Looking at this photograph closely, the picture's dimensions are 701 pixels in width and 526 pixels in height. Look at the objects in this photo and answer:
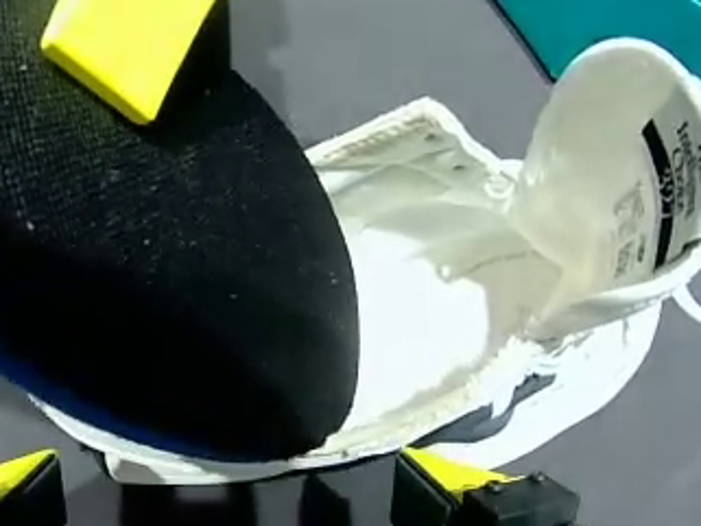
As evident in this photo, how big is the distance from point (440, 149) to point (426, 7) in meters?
0.323

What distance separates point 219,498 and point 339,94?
0.793 feet

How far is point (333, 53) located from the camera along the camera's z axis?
30.7 cm

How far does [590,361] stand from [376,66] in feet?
0.775

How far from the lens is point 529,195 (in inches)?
5.30

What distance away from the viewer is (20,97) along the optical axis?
0.042m

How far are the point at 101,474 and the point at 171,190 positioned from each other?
0.155 meters

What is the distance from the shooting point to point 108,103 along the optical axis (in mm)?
56

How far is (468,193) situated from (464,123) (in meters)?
0.183

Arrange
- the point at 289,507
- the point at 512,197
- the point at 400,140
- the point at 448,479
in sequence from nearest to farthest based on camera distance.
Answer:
the point at 448,479, the point at 400,140, the point at 512,197, the point at 289,507

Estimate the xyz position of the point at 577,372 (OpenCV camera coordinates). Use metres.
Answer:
(0.095, 0.041, 0.170)

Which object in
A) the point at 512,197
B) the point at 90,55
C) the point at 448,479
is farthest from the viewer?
the point at 512,197

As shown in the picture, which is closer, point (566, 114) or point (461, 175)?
point (566, 114)

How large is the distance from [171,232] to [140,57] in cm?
2.6

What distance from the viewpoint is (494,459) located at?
0.597 ft

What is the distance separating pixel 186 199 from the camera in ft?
0.219

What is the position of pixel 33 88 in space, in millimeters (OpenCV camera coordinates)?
(-37, -23, 44)

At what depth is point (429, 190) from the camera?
137 millimetres

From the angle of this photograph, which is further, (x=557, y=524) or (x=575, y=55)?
(x=575, y=55)

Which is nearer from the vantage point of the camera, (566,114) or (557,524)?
(557,524)

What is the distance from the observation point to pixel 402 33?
13.32 inches

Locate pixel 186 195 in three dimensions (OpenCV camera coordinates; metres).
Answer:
(-0.025, -0.011, 0.067)

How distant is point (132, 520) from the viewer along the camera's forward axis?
15.3 cm
